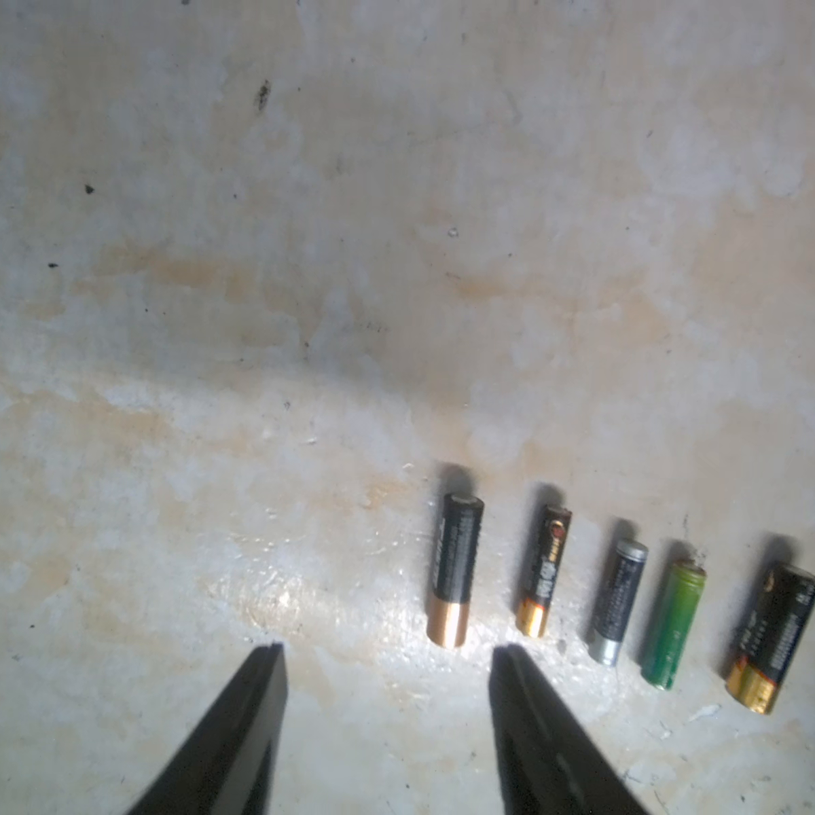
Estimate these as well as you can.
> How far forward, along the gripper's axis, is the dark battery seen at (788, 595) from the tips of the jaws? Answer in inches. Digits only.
1.9
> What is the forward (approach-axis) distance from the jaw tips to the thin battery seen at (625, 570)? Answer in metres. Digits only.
0.054
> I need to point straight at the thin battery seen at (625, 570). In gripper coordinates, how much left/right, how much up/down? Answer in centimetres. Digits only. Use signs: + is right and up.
[7.7, -2.9]
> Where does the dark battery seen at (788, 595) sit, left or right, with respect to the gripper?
right
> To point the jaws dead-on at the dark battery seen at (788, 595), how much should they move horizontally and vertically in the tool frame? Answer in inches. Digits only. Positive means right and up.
[5.2, -1.4]
